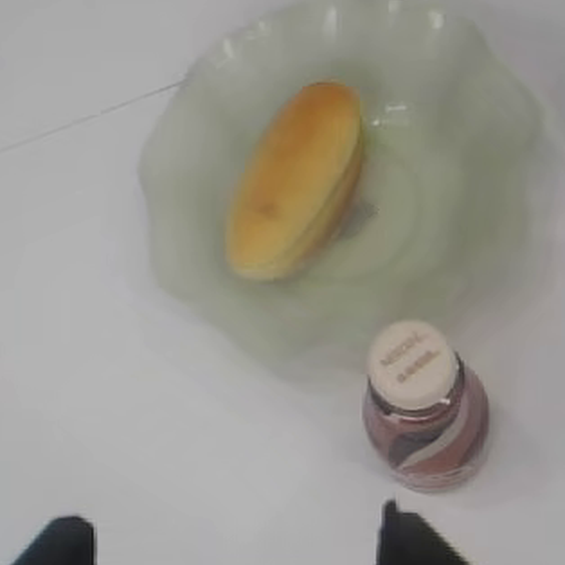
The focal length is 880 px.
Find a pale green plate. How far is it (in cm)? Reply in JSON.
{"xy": [454, 121], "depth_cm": 50.1}
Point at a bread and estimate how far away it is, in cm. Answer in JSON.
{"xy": [297, 184], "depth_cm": 47.0}
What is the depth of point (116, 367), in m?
0.541
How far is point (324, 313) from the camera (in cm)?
50.0
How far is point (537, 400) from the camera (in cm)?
46.8
